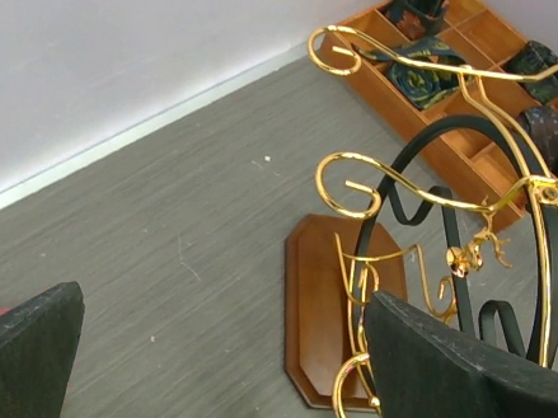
Input: What distance is the rack located at x=454, y=248 from the camera at?
Output: 14.6 inches
Input: Is the surface at x=65, y=88 farther from the camera than the surface at x=65, y=337?
Output: yes
Input: The surface at x=139, y=384 is how far from the rack located at x=454, y=248?
Output: 12.1 inches
Input: Looking at this photo, what's the depth of the surface at x=215, y=244?
Output: 21.6 inches
Input: What's the spatial distance between the surface at x=65, y=337 and the surface at x=0, y=334?
Output: 1.4 inches
Input: How far is the surface at x=139, y=384 from me, looking through this camera?
Output: 18.1 inches
Input: How much distance separates the camera from the surface at x=145, y=164?
Output: 22.7 inches
Input: Please report the distance between the lens and the surface at x=188, y=216.
Output: 22.0 inches
